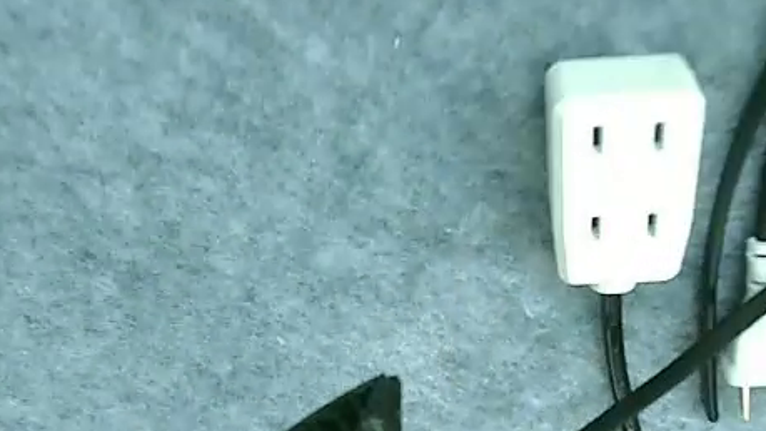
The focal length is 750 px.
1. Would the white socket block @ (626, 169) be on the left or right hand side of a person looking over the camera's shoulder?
right
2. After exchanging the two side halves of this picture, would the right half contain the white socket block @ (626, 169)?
no
